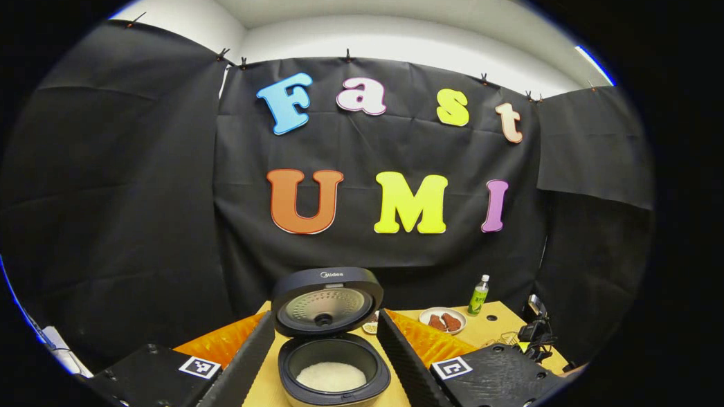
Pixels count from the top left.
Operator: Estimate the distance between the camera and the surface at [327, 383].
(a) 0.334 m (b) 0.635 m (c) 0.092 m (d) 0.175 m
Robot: (a) 0.334 m
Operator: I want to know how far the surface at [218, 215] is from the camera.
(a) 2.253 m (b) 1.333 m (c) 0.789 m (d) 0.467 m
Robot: (c) 0.789 m
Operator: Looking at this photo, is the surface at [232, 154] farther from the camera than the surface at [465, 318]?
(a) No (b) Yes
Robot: (b) Yes
